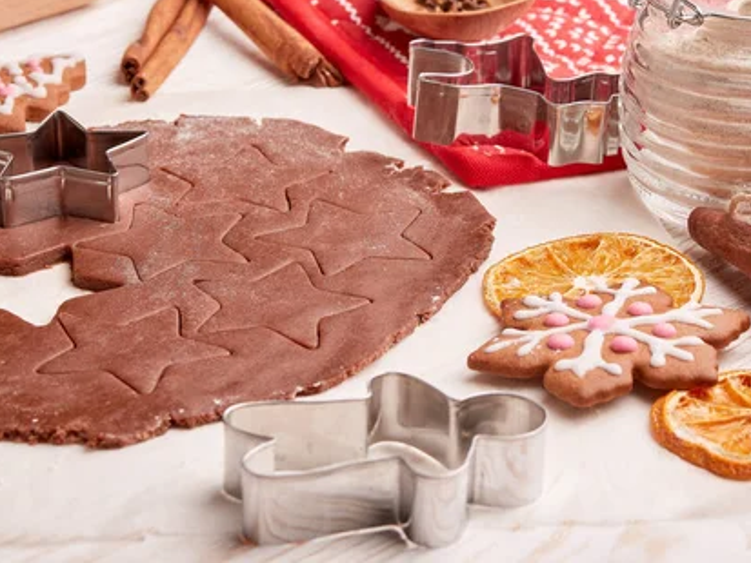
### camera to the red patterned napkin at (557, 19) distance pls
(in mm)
868mm

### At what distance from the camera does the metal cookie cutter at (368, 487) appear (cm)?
58.1cm

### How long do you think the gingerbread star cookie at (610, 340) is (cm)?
7.7cm

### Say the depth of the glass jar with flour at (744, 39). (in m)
0.687m

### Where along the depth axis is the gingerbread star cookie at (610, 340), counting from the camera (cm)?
64.5cm

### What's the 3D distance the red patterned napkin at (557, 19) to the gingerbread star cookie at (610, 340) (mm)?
246mm

